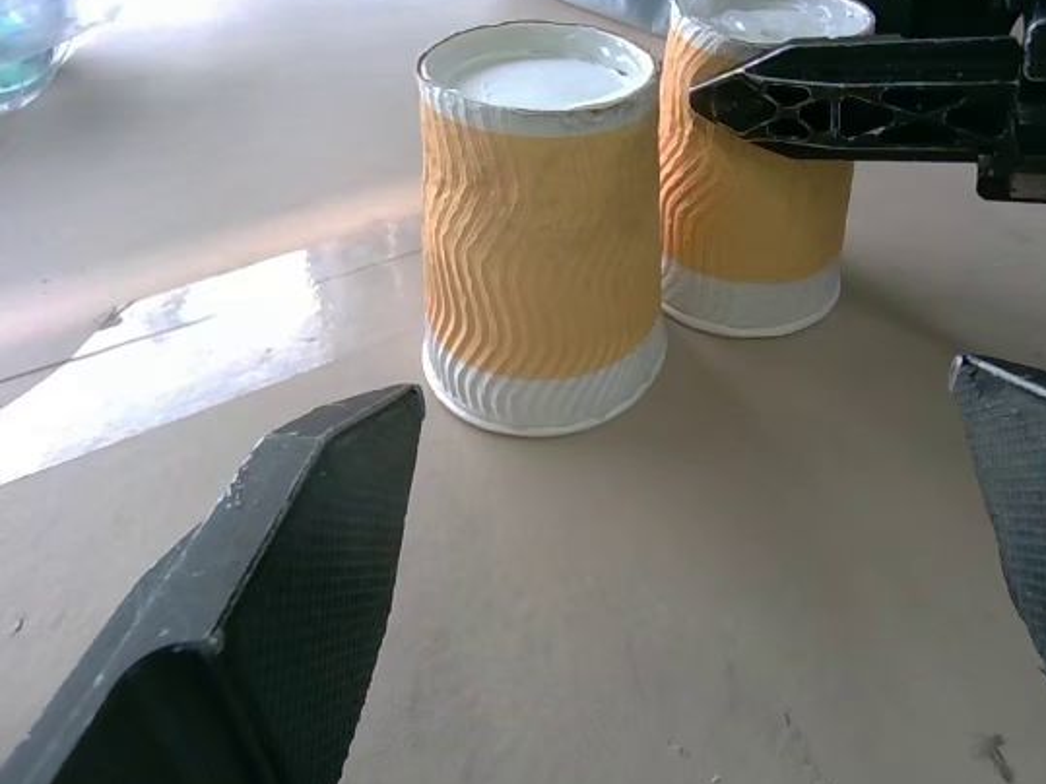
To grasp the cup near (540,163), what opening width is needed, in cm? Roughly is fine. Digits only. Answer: 6
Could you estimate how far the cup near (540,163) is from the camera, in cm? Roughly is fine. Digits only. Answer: 17
